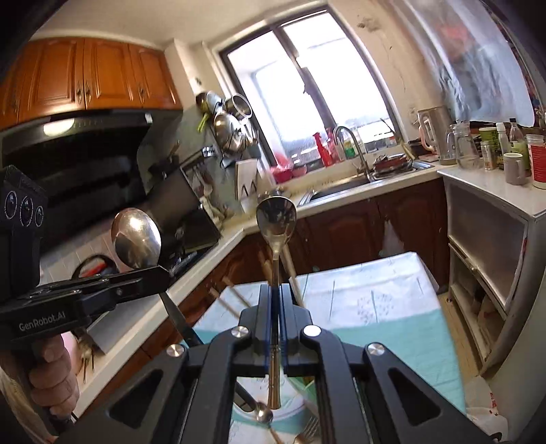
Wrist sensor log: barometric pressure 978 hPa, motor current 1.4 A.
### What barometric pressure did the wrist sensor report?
978 hPa

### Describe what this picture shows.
A black gripper reaches toward a ladle and other utensils standing in front of a table with a white and teal cover, in a kitchen with wooden cupboards, a counter, a sink and a window.

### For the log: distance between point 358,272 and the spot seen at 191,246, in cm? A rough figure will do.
86

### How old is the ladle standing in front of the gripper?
I can't tell how old the ladle is from a photo.

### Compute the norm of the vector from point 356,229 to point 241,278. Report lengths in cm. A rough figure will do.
59

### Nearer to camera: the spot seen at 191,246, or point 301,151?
spot seen at 191,246

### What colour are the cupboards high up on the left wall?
The cupboards high up on the left wall are an orange-brown wood colour.

